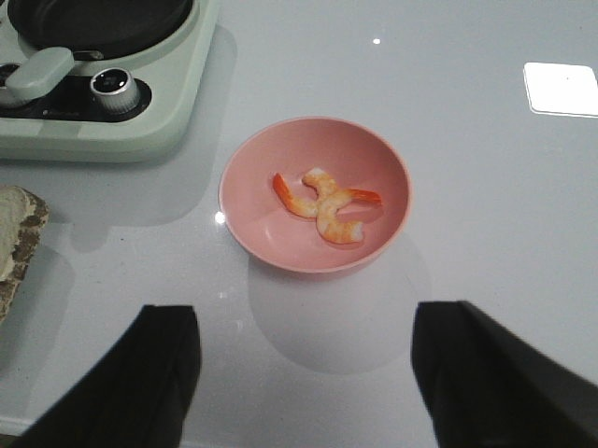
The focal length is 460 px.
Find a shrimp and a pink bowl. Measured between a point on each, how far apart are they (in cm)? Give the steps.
Shrimp: at (339, 232), depth: about 34.9 cm
Pink bowl: at (295, 145), depth: about 36.6 cm
Gap in the image plane: about 7.7 cm
Depth gap = 36.6 - 34.9 = 1.7 cm
Straight-line distance = sqrt(gap in the image plane^2 + depth gap^2) = sqrt(7.7^2 + 1.7^2) = 7.9 cm
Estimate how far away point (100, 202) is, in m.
0.393
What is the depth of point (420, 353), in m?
0.106
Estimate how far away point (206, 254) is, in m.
0.364
